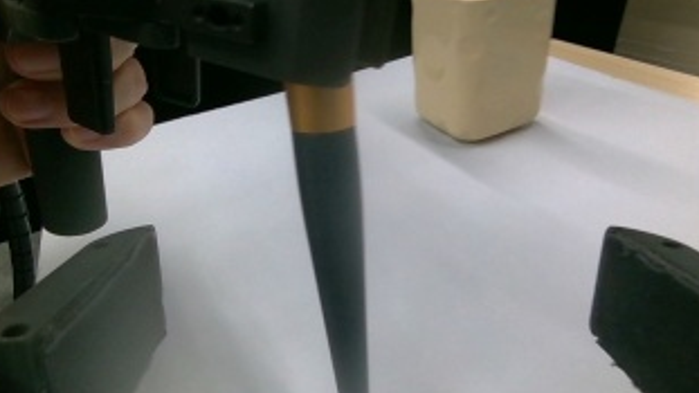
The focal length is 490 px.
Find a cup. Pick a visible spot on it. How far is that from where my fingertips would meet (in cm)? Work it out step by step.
Where the fingertips would meet: at (372, 243), depth ≈ 11.2 cm
Cup: at (482, 23), depth ≈ 31.8 cm
Forward = object depth - fingertip depth = 31.8 - 11.2 = 20.6 cm
Right of the fingertips ≈ 8.8 cm
Down from the fingertips ≈ -13.2 cm
Distance = √(forward² + right² + down²) = √(20.6² + 8.8² + (-13.2)²) = 26.0 cm
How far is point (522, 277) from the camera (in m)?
0.254
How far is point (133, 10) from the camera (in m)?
0.101
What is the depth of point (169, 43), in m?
0.107
